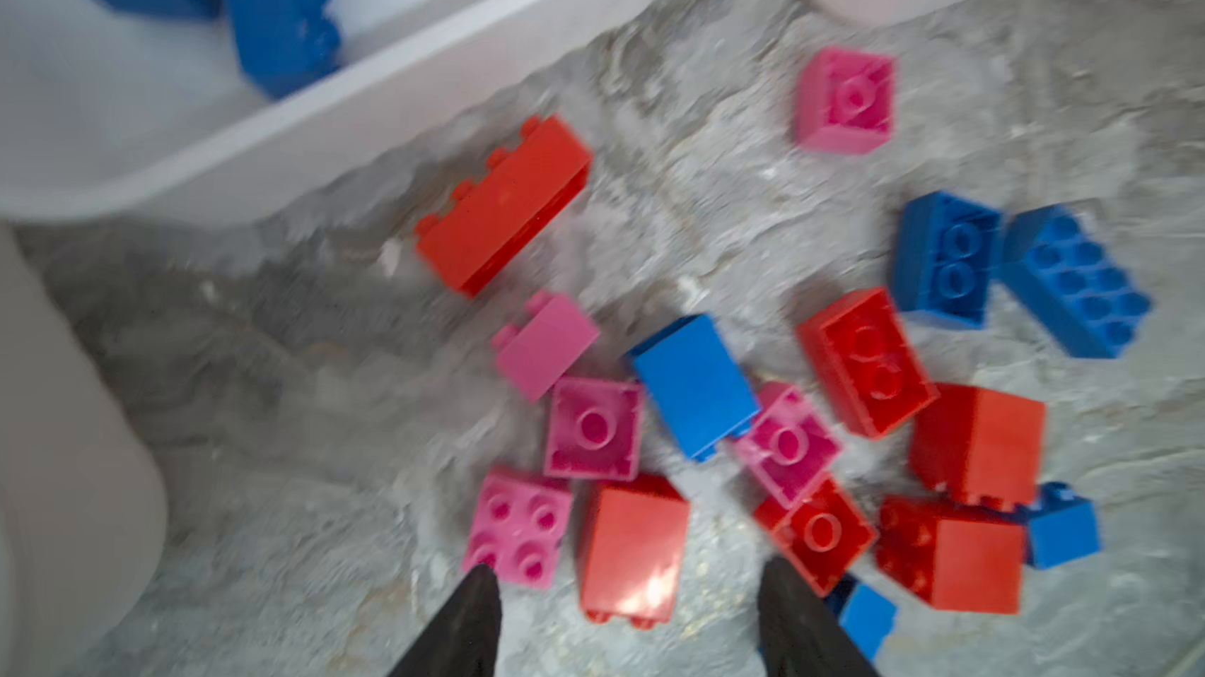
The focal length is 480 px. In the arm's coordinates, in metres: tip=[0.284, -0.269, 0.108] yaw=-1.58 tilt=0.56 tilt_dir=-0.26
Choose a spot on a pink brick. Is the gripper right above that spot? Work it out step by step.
Pink brick: pixel (597, 407)
Spot straight below the gripper: (592, 493)
Error right in the picture ~ 0.003 m
Error up in the picture ~ 0.026 m
Picture right, in the arm's axes = (cos(yaw), sin(yaw)) = (cos(-1.58), sin(-1.58)) = (-0.009, -1.000)
Picture up, in the arm's axes = (-sin(yaw), cos(yaw)) = (1.000, -0.009)
Move = error right * picture right + error up * picture up = 0.003 * (-0.009, -1.000) + 0.026 * (1.000, -0.009) = (0.026, -0.003) m
Target = tip + move = (0.284, -0.269) + (0.026, -0.003) = (0.310, -0.272) m
Distance to move = sqrt(0.026**2 + (-0.003)**2) = 0.026 m
Lined up (within 0.02 m)? 0.026 >= 0.02, so no
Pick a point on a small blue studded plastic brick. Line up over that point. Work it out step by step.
Small blue studded plastic brick: pixel (1078, 292)
Spot straight below the gripper: (592, 493)
Error right in the picture ~ 0.210 m
Error up in the picture ~ 0.067 m
Picture right, in the arm's axes = (cos(yaw), sin(yaw)) = (cos(-1.58), sin(-1.58)) = (-0.009, -1.000)
Picture up, in the arm's axes = (-sin(yaw), cos(yaw)) = (1.000, -0.009)
Move = error right * picture right + error up * picture up = 0.210 * (-0.009, -1.000) + 0.067 * (1.000, -0.009) = (0.065, -0.211) m
Target = tip + move = (0.284, -0.269) + (0.065, -0.211) = (0.349, -0.480) m
Distance to move = sqrt(0.065**2 + (-0.211)**2) = 0.221 m
Already lined up (within 0.02 m)? 0.221 >= 0.02, so no
